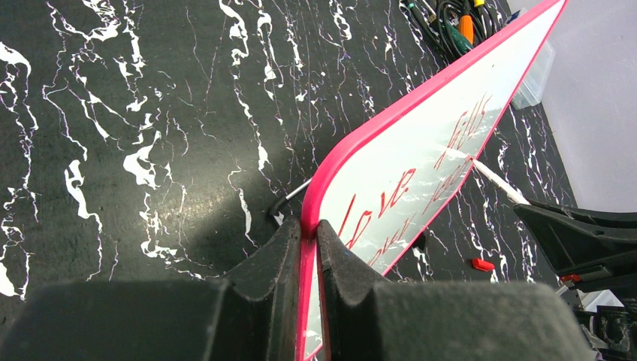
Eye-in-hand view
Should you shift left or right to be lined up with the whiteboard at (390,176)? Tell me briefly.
Easy: right.
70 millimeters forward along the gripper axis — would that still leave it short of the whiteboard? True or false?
False.
